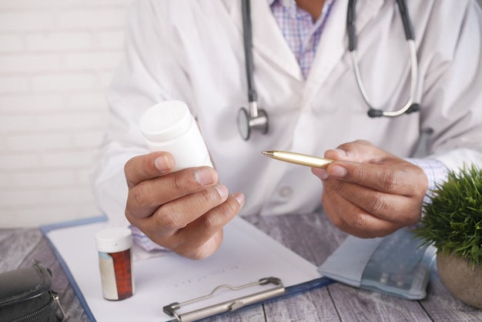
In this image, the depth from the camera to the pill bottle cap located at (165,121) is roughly 634 millimetres.
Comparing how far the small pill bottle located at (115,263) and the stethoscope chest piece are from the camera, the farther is the stethoscope chest piece.
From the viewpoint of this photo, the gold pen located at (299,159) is 691 millimetres away.
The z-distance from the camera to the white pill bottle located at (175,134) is 632 millimetres.
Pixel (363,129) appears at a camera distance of 1035 millimetres.
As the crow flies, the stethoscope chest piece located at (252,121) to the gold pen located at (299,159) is 303 millimetres.
